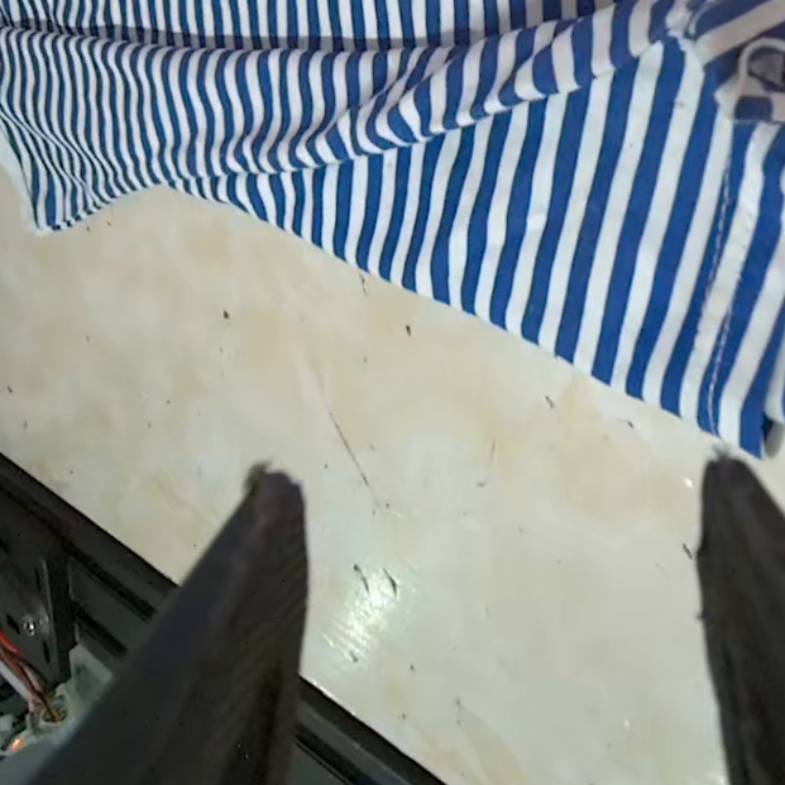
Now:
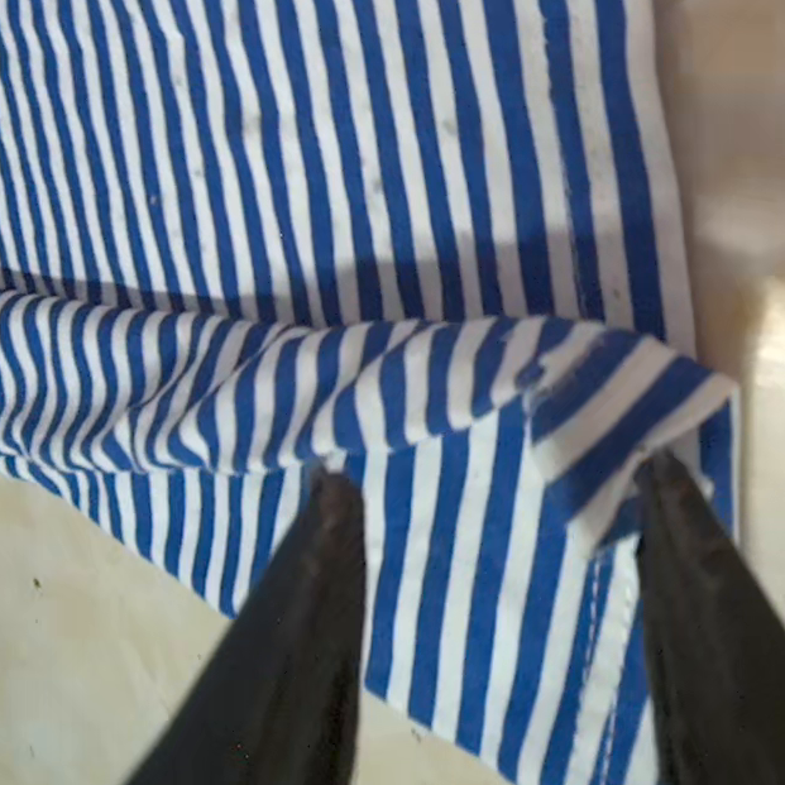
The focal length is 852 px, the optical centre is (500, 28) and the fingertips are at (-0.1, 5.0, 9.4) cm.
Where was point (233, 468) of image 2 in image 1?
[442, 125]
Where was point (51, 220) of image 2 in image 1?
out of view
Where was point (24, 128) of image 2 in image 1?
out of view
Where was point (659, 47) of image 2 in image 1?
out of view
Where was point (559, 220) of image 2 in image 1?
out of view
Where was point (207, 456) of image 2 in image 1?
[420, 122]
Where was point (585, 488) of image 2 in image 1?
[733, 59]
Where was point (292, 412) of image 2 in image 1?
[496, 75]
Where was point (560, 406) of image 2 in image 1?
[720, 14]
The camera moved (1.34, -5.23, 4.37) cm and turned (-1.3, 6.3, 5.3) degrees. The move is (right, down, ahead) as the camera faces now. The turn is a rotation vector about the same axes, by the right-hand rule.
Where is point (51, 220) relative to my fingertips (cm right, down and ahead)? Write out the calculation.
In image 1: out of view, so can't triangulate
Estimated depth ≈ 20.3 cm
Right of the camera ≈ -10.7 cm
Down from the camera ≈ 4.3 cm
From the fingertips = (right, down, depth) - fingertips = (-10.7, 4.3, 20.3) - (-0.1, 5.0, 9.4) = (-10.6, -0.7, 10.9) cm
If I closed now, would that point be between the fingertips? no
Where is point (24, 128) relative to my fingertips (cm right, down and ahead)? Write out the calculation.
In image 1: out of view, so can't triangulate
Estimated depth ≈ 20.1 cm
Right of the camera ≈ -11.2 cm
Down from the camera ≈ 2.2 cm
From the fingertips = (right, down, depth) - fingertips = (-11.2, 2.2, 20.1) - (-0.1, 5.0, 9.4) = (-11.1, -2.8, 10.7) cm
If I closed now, would that point be between the fingertips? no
